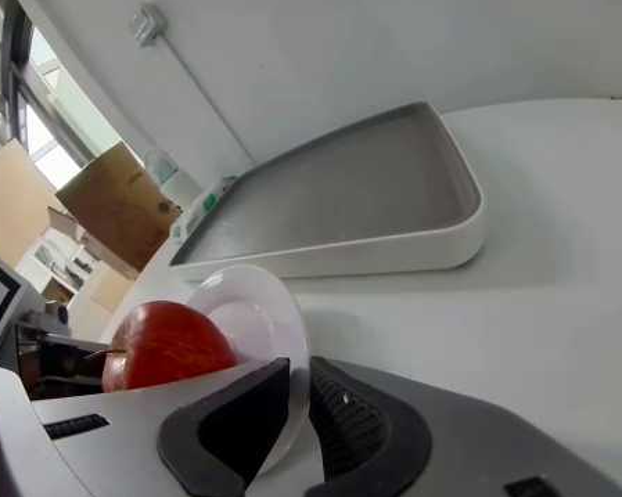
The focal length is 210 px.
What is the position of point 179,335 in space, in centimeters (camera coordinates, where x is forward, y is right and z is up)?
(10.8, -8.0, -5.4)

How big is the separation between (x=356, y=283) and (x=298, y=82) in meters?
0.460

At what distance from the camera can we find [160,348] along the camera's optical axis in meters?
0.100

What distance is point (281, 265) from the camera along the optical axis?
0.167 m

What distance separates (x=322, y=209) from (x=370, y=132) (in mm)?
166

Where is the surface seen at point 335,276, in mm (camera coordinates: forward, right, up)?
(157, 19, -21)

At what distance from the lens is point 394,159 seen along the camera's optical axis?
208 mm

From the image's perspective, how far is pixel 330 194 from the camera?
0.737 feet

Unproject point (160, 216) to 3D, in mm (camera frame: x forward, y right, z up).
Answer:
(729, -614, 136)

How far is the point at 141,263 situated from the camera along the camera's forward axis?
0.639m

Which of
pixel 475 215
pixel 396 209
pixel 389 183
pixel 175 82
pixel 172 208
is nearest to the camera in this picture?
pixel 475 215

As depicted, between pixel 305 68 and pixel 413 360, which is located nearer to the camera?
pixel 413 360

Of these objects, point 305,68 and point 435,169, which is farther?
point 305,68

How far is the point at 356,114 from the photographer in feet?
1.370

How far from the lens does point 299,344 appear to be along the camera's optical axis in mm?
108

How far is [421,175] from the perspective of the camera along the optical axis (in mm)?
171

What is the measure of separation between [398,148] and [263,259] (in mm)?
191

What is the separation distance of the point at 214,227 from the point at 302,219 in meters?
0.208

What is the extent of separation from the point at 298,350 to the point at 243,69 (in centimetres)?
55.6

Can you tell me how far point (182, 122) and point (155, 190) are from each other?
377 mm

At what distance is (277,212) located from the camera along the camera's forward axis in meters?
0.260

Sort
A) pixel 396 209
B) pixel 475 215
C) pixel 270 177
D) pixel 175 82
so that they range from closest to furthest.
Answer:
1. pixel 475 215
2. pixel 396 209
3. pixel 270 177
4. pixel 175 82

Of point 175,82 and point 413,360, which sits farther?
point 175,82
